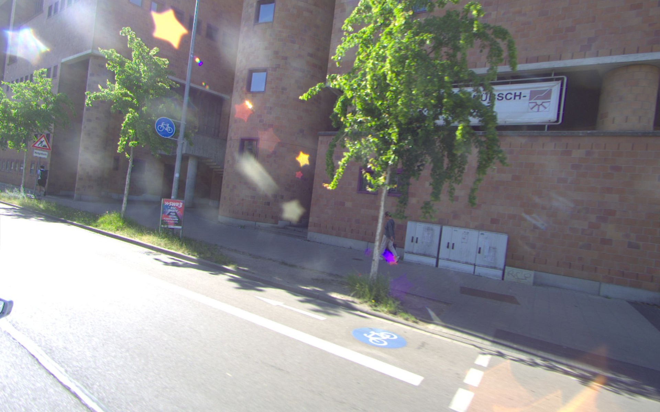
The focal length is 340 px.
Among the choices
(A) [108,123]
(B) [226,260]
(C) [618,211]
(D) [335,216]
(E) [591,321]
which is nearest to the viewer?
(E) [591,321]

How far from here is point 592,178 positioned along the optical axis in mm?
9795

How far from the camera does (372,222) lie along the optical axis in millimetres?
13099

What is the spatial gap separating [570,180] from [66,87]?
1125 inches

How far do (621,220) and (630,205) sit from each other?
444 mm

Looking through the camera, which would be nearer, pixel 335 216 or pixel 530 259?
pixel 530 259

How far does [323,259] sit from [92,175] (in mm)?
17598

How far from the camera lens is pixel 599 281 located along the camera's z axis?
9578mm

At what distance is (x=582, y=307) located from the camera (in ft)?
26.0

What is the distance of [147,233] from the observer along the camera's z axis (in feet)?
38.0

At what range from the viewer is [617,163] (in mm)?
9511

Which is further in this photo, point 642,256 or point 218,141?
point 218,141

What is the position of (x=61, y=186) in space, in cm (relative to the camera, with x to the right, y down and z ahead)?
(-1819, -185, 2287)

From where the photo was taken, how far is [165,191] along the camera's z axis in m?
26.4

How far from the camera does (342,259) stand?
10.9m

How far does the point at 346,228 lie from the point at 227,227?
20.2 ft

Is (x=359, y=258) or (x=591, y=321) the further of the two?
(x=359, y=258)

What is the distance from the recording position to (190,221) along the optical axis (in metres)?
16.9

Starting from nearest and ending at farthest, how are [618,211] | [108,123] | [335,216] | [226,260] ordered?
[226,260], [618,211], [335,216], [108,123]

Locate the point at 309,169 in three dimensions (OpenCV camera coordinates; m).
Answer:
(-1.12, -2.21, 16.97)

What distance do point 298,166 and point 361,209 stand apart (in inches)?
187

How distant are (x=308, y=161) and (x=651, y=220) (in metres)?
12.8

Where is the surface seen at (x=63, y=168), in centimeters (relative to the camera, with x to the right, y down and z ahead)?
(-1804, -301, 2286)
